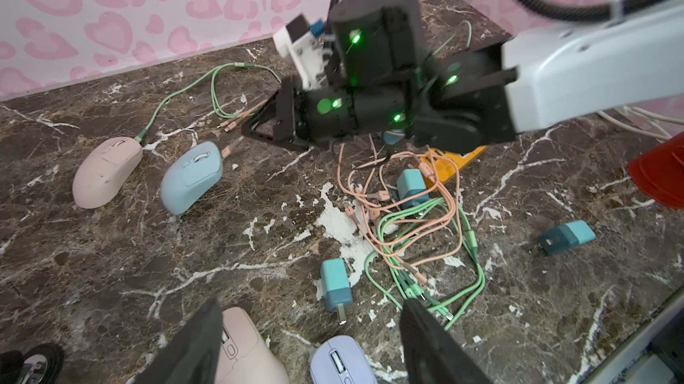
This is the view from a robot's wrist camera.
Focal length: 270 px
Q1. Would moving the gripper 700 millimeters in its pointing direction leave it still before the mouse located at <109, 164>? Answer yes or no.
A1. No.

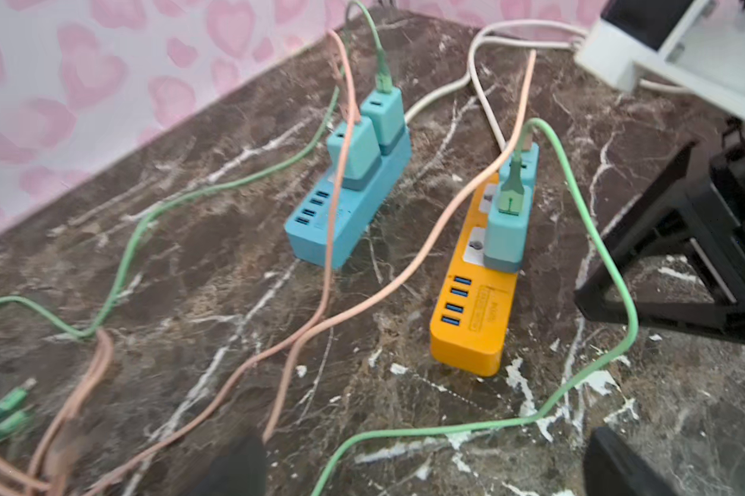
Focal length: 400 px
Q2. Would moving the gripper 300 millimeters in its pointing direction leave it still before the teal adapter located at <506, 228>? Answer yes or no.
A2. No.

